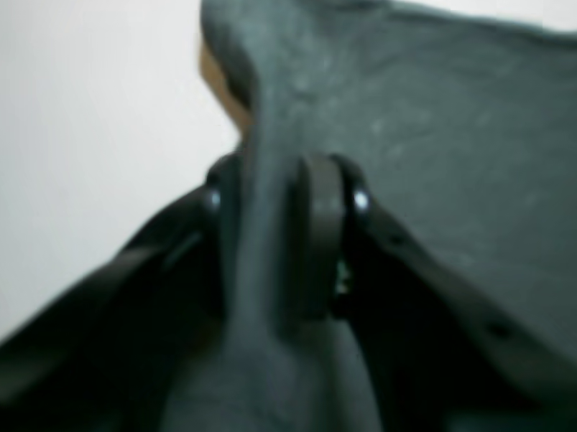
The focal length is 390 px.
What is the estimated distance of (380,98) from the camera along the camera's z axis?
14.2 cm

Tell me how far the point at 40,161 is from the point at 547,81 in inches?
7.93

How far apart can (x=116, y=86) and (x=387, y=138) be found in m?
0.117

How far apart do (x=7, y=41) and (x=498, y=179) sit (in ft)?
0.718

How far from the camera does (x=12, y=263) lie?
150 mm

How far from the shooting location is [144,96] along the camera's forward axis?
0.163 meters

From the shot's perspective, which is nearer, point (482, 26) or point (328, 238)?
point (328, 238)

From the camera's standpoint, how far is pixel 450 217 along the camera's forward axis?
0.133m

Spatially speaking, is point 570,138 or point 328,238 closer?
point 328,238

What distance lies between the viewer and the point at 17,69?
171 millimetres

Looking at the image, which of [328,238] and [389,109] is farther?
[389,109]

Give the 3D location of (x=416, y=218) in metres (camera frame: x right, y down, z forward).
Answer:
(0.043, 0.001, 0.133)

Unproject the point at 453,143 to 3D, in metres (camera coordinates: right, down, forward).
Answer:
(0.058, -0.026, 0.139)

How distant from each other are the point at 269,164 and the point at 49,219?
97mm

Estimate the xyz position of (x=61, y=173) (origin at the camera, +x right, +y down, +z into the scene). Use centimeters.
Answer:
(-9.4, -1.8, 15.8)

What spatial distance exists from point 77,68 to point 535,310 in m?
0.202

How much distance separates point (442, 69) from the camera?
0.145m

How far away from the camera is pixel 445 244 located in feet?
0.431

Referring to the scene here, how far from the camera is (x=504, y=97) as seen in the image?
0.143 meters

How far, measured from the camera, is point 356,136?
138mm

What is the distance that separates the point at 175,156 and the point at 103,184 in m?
0.032
